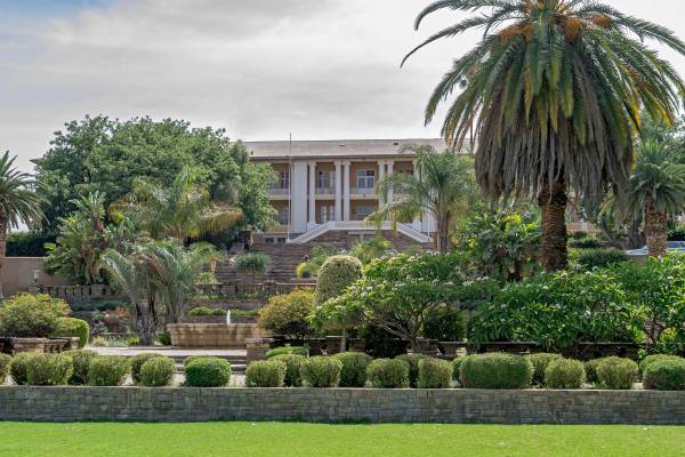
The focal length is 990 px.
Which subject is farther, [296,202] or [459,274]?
[296,202]

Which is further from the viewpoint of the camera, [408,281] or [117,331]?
[117,331]

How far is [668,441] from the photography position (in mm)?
13062

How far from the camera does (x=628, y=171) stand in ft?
73.3

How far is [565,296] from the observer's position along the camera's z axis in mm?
19297

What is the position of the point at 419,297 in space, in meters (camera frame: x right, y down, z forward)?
(1.53, 1.38, 19.61)

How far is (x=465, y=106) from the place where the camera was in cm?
2259

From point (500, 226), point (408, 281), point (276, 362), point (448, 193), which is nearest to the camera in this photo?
point (276, 362)

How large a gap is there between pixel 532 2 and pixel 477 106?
259 cm

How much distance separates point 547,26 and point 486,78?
1657 mm

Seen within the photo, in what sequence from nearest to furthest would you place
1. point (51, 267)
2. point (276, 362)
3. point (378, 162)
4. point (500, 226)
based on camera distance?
point (276, 362)
point (500, 226)
point (51, 267)
point (378, 162)

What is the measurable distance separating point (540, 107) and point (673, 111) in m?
3.43

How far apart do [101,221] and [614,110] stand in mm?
31150

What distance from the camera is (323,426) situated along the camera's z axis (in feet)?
49.5

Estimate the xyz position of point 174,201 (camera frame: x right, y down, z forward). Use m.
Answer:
(-7.38, -1.18, 43.19)

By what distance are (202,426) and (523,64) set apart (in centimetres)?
1075

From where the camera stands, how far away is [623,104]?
21.7m

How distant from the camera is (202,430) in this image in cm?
1478

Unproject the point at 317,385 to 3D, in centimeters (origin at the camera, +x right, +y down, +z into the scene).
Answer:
(-41, 262, 1642)

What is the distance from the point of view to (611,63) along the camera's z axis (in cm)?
2155

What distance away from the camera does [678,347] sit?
19.2 m

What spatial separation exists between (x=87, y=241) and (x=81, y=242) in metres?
0.35

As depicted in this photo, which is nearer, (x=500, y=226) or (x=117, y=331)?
(x=500, y=226)
